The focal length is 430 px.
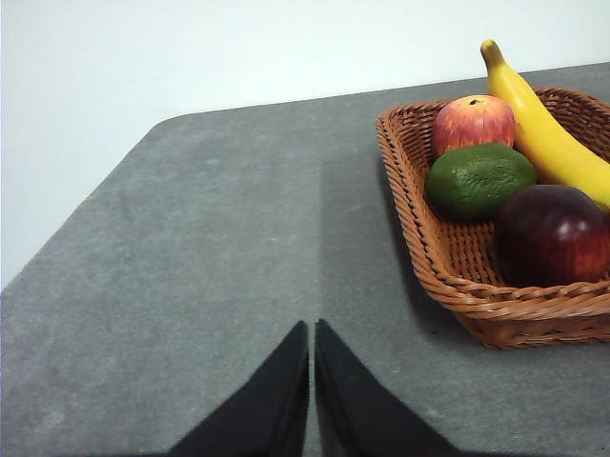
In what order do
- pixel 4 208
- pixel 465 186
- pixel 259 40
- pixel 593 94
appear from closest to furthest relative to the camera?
1. pixel 465 186
2. pixel 593 94
3. pixel 259 40
4. pixel 4 208

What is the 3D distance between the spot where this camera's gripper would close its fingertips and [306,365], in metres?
0.020

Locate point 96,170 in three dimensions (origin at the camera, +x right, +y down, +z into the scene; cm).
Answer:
(-38.0, -10.3, 76.7)

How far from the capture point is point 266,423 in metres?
0.075

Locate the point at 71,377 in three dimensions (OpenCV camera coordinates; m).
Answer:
(-0.150, 0.093, 0.271)

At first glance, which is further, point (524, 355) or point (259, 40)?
point (259, 40)

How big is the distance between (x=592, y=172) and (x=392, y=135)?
0.151 meters

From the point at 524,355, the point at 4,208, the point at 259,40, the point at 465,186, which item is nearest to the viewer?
the point at 524,355

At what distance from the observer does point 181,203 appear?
1.485ft

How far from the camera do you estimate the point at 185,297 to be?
12.72 inches

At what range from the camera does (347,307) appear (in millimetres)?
293

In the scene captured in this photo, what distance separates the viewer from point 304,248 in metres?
0.356

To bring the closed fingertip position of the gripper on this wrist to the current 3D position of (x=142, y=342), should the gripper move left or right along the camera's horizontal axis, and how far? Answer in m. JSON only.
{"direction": "left", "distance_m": 0.114}

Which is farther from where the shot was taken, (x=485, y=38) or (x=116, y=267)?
(x=485, y=38)

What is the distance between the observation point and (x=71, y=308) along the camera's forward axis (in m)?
0.329

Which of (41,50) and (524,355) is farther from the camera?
(41,50)

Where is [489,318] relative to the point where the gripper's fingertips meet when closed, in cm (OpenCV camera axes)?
(8.0, 1.1, 7.6)

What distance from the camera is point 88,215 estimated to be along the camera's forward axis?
456 mm

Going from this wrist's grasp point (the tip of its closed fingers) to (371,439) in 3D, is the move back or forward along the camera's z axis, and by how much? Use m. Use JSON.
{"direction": "back", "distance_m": 0.054}

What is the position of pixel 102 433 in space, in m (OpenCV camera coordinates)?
(-0.113, 0.111, 0.235)

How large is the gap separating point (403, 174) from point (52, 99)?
0.648 metres

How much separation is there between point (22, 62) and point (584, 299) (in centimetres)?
80.4

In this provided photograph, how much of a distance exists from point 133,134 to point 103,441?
1.981ft

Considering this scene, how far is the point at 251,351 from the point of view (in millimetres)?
271

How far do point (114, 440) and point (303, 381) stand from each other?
18.1 centimetres

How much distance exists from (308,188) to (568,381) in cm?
28.5

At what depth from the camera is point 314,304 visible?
0.301m
